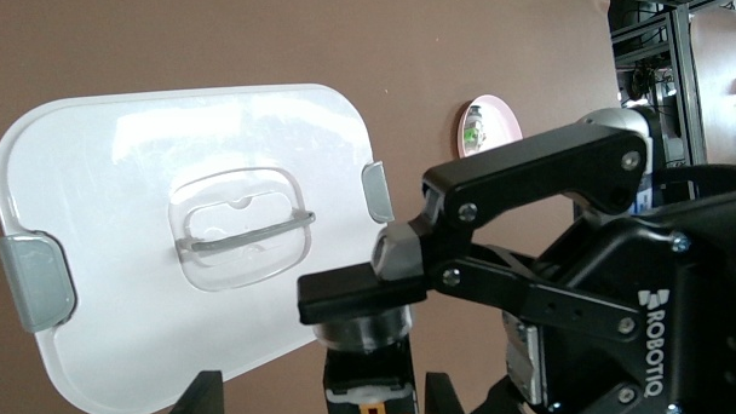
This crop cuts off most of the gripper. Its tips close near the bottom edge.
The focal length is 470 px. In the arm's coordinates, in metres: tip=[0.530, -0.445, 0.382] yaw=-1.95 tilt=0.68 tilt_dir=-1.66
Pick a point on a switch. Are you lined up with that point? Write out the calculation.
Switch: pixel (373, 413)
Going straight down, the gripper lands at: (322, 407)
Offset right in the picture ≈ 0.009 m
Offset up in the picture ≈ 0.000 m
Picture right, in the arm's axes = (cos(yaw), sin(yaw)) = (cos(-1.95), sin(-1.95)) = (-0.370, -0.929)
Picture up, in the arm's axes = (-sin(yaw), cos(yaw)) = (0.929, -0.370)
Move = offset right · picture right + offset up · picture up = 0.009 · (-0.370, -0.929) + 0.000 · (0.929, -0.370) = (-0.003, -0.008) m
Goal = tip + move = (0.530, -0.445) + (-0.003, -0.008) = (0.527, -0.453) m
Length of the move = √((-0.003)² + (-0.008)²) = 0.009 m
Lined up (within 0.02 m)? 0.009 < 0.02, so yes
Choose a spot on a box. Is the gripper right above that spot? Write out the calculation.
Box: pixel (143, 201)
Going straight down, the gripper lands at: (322, 407)
Offset right in the picture ≈ -0.006 m
Offset up in the picture ≈ 0.104 m
Picture right, in the arm's axes = (cos(yaw), sin(yaw)) = (cos(-1.95), sin(-1.95)) = (-0.370, -0.929)
Picture up, in the arm's axes = (-sin(yaw), cos(yaw)) = (0.929, -0.370)
Move = offset right · picture right + offset up · picture up = -0.006 · (-0.370, -0.929) + 0.104 · (0.929, -0.370) = (0.099, -0.033) m
Goal = tip + move = (0.530, -0.445) + (0.099, -0.033) = (0.629, -0.478) m
Length of the move = √(0.099² + (-0.033)²) = 0.104 m
Lined up (within 0.02 m)? 0.104 ≥ 0.02, so no
